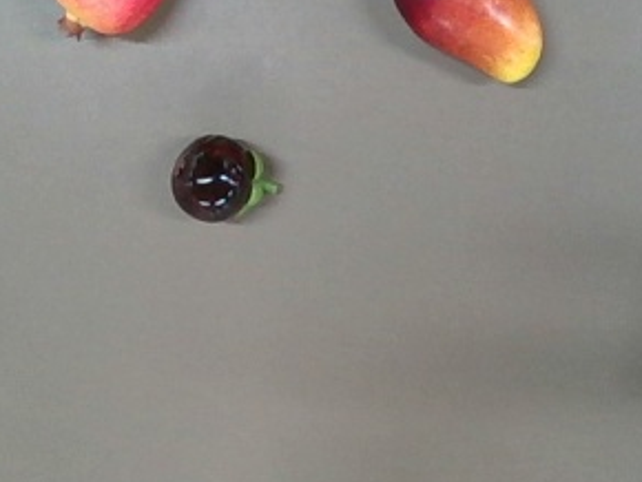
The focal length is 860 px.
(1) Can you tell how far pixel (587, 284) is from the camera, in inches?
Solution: 25.4in.
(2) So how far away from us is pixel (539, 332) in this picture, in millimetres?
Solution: 654mm.
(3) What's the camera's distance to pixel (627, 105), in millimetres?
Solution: 618mm.
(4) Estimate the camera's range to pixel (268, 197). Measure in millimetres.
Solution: 647mm.
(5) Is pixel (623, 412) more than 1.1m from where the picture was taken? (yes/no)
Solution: No.
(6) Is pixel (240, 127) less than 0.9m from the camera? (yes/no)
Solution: Yes.
